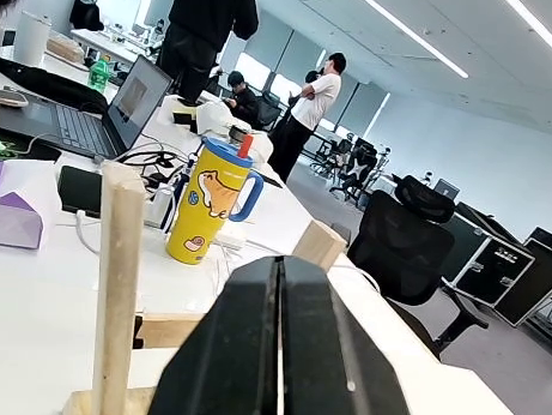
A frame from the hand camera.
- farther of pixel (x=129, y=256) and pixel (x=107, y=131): pixel (x=107, y=131)
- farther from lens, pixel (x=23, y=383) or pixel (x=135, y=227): pixel (x=23, y=383)
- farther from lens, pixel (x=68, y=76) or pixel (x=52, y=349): pixel (x=68, y=76)
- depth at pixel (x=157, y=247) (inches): 24.7
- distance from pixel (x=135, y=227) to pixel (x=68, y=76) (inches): 55.9
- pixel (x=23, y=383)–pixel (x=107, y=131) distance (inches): 33.7
